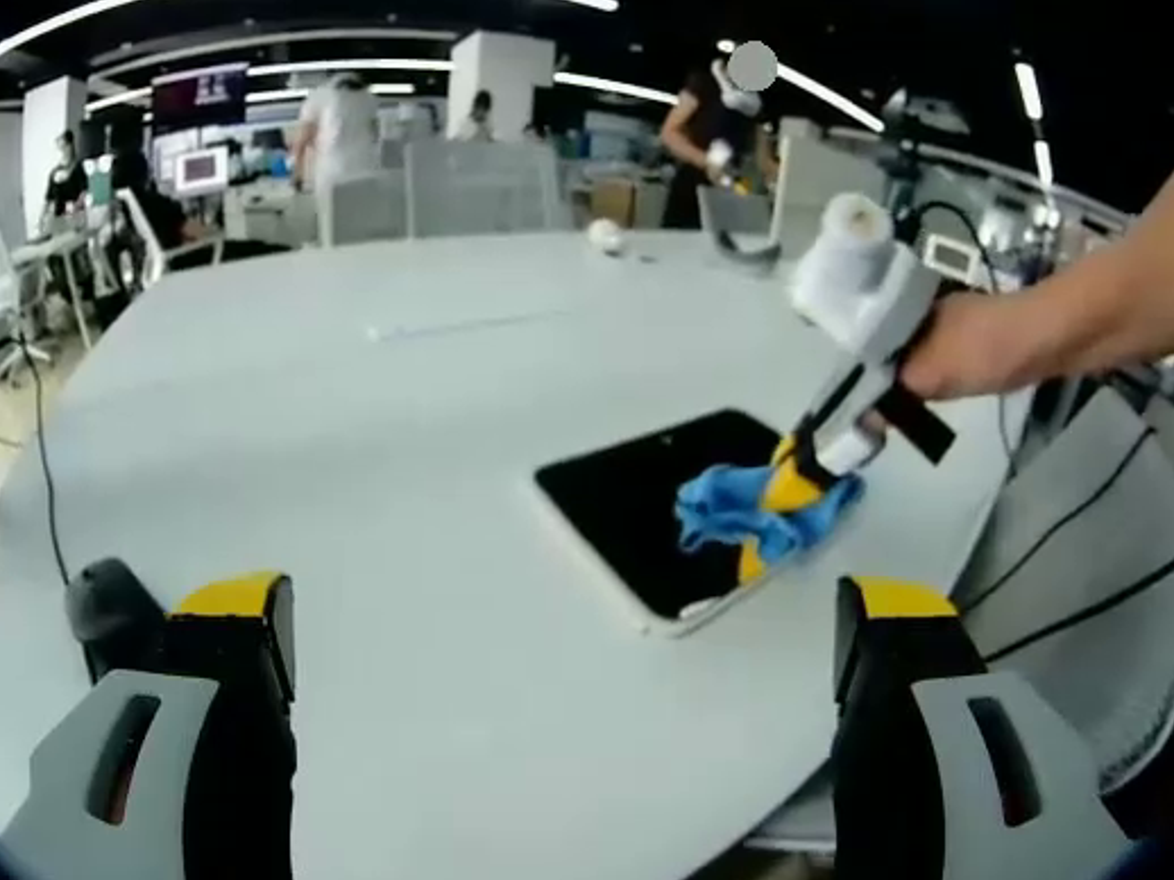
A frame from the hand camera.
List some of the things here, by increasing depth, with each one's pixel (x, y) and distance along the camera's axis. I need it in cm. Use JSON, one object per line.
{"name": "black tablet", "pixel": [619, 500], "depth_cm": 32.4}
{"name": "gray chair", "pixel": [812, 171], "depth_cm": 117.2}
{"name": "gray chair", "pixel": [452, 187], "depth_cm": 118.8}
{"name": "gray chair", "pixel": [155, 261], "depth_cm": 154.5}
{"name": "gray chair", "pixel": [739, 225], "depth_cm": 163.4}
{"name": "gray chair", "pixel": [368, 207], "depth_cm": 168.1}
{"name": "computer monitor", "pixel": [211, 96], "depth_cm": 192.3}
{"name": "computer monitor", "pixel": [202, 171], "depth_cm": 213.4}
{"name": "computer monitor", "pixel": [556, 110], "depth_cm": 394.3}

